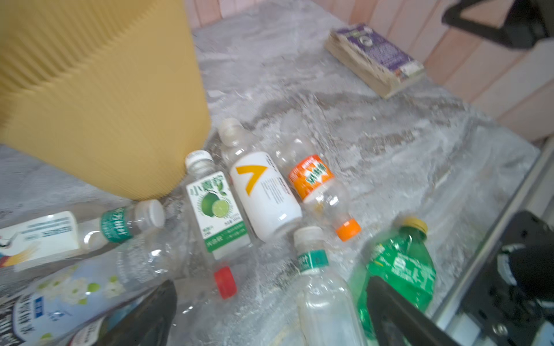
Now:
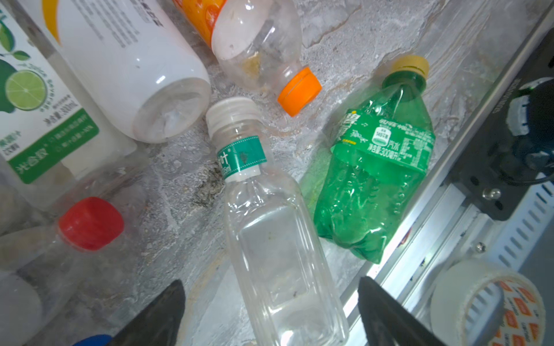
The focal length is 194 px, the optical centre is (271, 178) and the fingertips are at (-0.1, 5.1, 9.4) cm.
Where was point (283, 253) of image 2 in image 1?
[337, 334]
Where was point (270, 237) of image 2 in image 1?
[330, 319]
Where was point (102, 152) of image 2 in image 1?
[243, 243]
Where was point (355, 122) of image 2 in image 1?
[382, 251]
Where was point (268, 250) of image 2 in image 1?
[328, 329]
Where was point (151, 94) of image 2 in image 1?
[282, 224]
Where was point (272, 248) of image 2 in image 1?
[331, 328]
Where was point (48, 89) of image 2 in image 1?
[230, 209]
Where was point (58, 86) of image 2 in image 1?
[234, 209]
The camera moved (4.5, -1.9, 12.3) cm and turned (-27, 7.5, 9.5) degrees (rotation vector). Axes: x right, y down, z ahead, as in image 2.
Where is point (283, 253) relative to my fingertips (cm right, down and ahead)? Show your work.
Same point in image 1: (337, 334)
Lens distortion: small, but non-square pixels can throw off triangulation
Depth by eye: about 11.8 cm
Right of the camera: about 0.8 cm
Down from the camera: about 4.3 cm
Offset = (right, down, depth) - fingertips = (0.8, 4.3, 11.8) - (-0.1, 5.1, 9.4) = (0.9, -0.8, 2.4) cm
Between the fingers? no
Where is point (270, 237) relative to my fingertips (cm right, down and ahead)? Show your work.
Same point in image 1: (330, 319)
Lens distortion: small, but non-square pixels can throw off triangulation
Depth by eye: about 11.8 cm
Right of the camera: about -0.1 cm
Down from the camera: about 3.4 cm
Offset = (right, down, depth) - fingertips = (-0.1, 3.4, 11.8) - (-0.1, 5.1, 9.4) = (0.0, -1.7, 2.4) cm
Between the fingers? no
